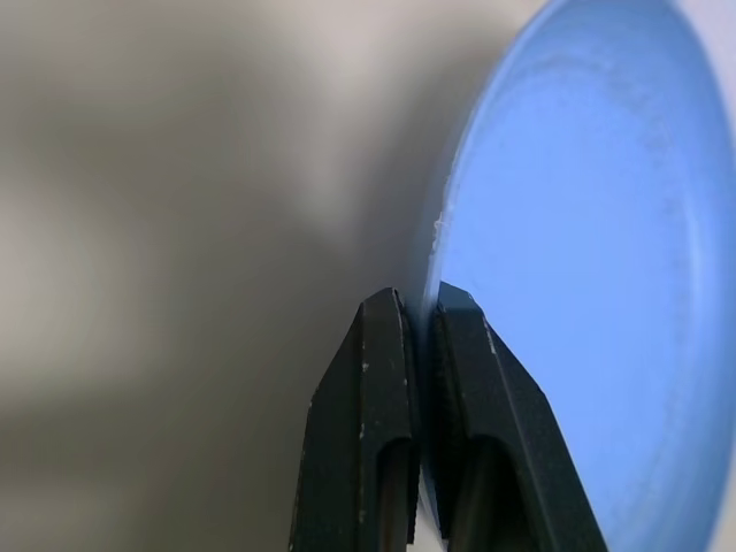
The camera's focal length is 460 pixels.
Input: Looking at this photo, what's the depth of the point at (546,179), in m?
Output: 0.139 m
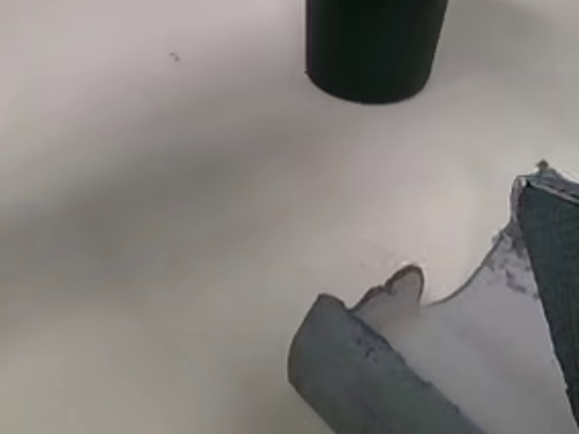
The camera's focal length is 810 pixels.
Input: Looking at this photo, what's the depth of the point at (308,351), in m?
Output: 0.229 m
